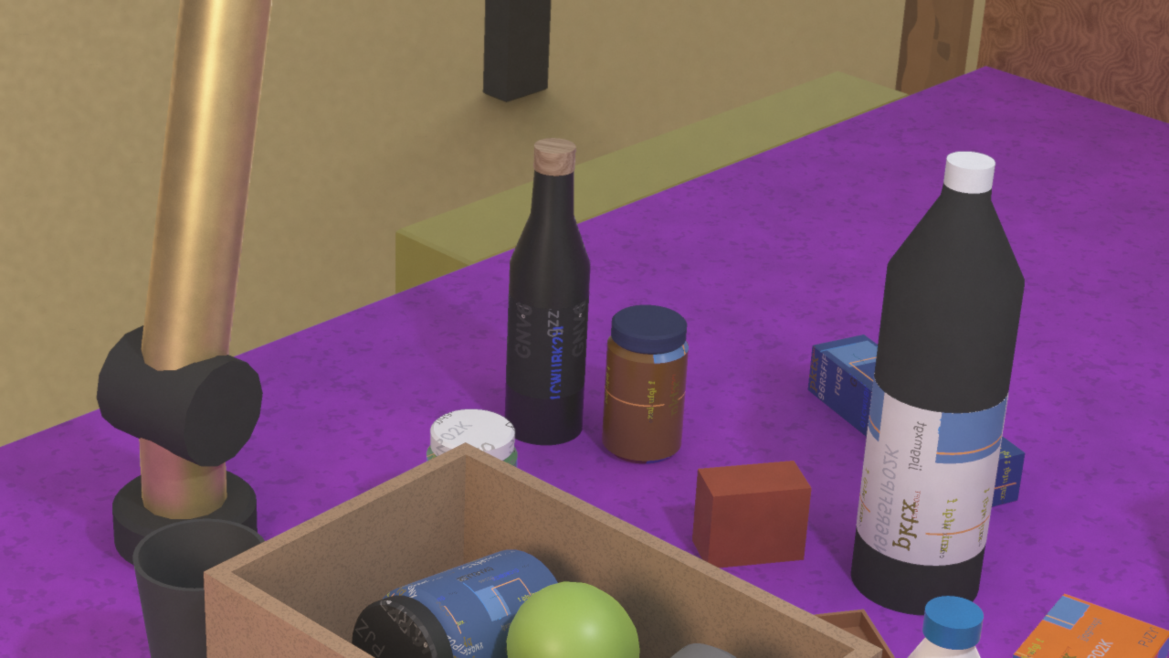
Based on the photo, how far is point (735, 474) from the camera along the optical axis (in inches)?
58.56

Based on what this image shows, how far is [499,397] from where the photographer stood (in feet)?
5.560

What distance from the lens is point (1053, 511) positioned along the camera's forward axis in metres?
1.576

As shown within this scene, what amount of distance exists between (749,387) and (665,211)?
351 millimetres

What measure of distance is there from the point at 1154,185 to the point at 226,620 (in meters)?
1.294

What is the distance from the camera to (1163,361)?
1803mm

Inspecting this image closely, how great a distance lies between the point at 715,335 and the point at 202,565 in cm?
61.9

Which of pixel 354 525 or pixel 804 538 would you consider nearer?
pixel 354 525

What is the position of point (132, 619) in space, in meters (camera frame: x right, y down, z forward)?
(-0.294, 0.189, 1.402)

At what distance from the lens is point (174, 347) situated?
4.589 ft

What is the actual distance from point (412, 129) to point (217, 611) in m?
3.421

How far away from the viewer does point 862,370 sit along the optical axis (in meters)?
1.673

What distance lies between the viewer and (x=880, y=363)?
1400 mm

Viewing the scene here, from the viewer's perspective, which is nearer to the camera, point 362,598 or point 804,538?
point 362,598

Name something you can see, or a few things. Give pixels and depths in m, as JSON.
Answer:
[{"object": "block", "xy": [751, 514], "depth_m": 1.474}]

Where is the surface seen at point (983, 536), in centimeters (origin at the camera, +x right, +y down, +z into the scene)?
(26.7, 13.9, 144.2)

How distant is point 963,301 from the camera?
1.343 m

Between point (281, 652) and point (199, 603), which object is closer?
point (281, 652)
